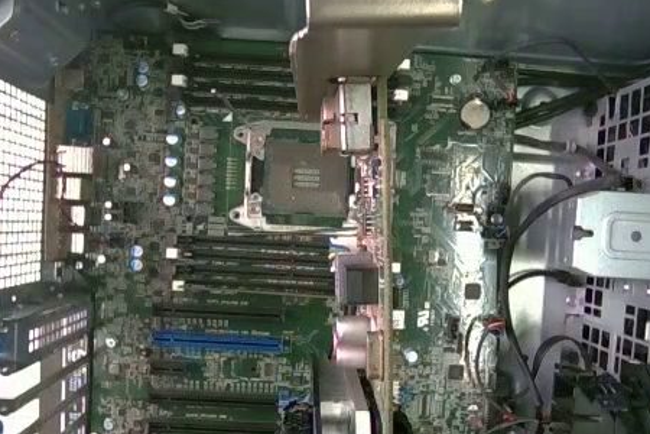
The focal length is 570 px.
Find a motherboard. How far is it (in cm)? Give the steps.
Position in the image: (226, 223)
Edge pixels: (83, 268), (505, 232)
Size in the image = sqrt((505 - 83)^2 + (268 - 232)^2) = 424 px
Real size ≈ 29.0 cm
Depth = focal length * real size / size in the image = 570 * 29.0 / 424 = 39.0 cm
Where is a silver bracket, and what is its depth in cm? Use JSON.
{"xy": [630, 235], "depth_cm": 31.9}
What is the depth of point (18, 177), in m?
0.315
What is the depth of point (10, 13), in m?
0.253
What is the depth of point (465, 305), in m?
0.400
